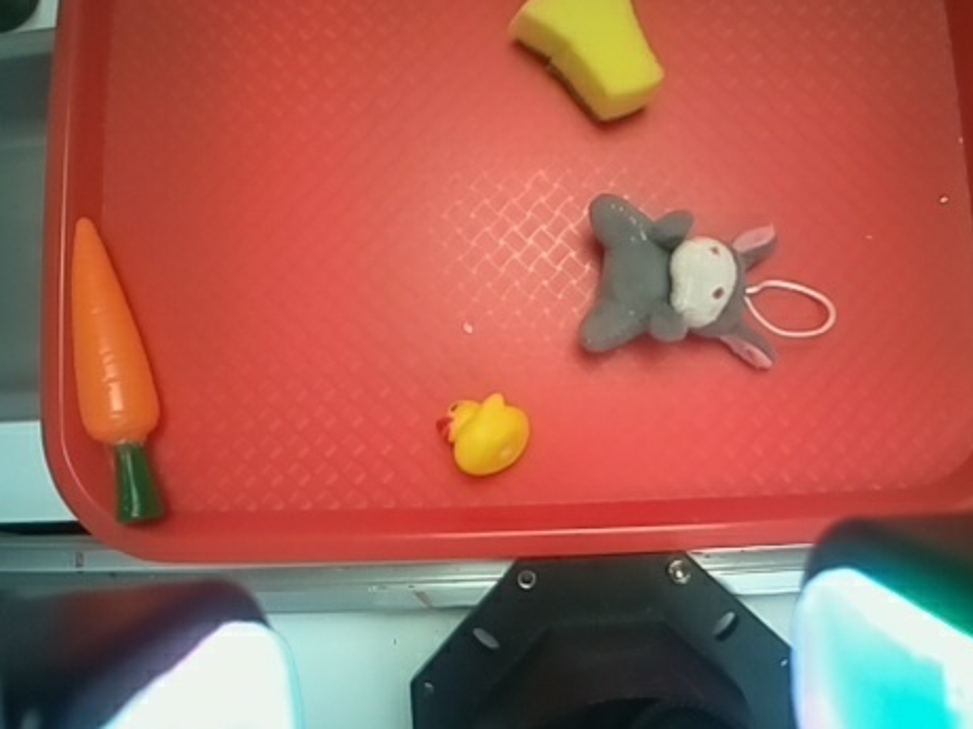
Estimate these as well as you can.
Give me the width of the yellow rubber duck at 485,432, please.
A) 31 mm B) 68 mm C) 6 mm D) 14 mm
A)
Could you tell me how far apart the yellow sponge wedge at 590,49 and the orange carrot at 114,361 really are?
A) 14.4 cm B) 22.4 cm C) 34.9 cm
B)
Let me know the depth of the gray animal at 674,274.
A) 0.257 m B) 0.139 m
A)
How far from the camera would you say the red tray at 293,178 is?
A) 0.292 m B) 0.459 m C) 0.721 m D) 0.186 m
A)
